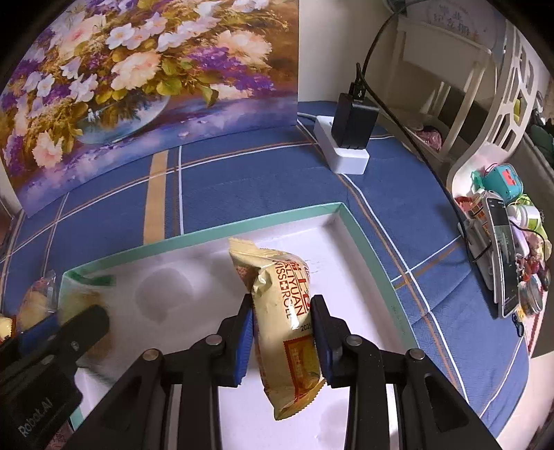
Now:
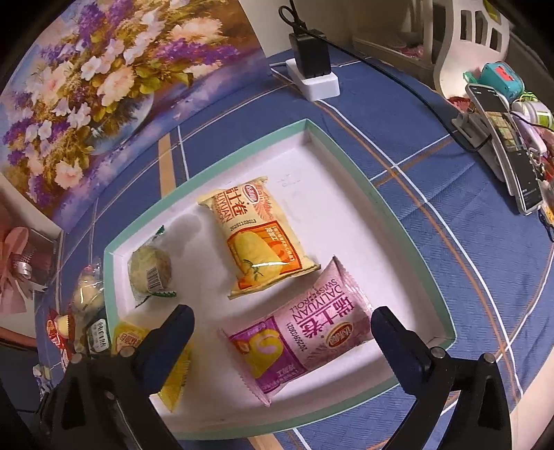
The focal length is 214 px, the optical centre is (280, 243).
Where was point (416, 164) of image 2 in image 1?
[426, 271]
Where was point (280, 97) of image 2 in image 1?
[302, 156]
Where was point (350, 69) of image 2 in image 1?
[374, 145]
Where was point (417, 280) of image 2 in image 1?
hidden
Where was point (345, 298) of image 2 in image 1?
hidden
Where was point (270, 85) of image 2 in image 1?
[292, 138]
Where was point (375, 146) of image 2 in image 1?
[394, 245]
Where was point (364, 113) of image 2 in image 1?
[386, 204]
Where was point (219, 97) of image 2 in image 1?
[234, 130]
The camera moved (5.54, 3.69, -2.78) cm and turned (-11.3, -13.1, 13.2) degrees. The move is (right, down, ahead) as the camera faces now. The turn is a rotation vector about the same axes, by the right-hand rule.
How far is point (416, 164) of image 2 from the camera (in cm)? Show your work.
In image 1: (426, 271)
Lens distortion: too large to triangulate
Depth ~ 17.5 cm
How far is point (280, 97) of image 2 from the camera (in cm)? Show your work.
In image 1: (302, 156)
Lens distortion: too large to triangulate
Depth ~ 26.2 cm
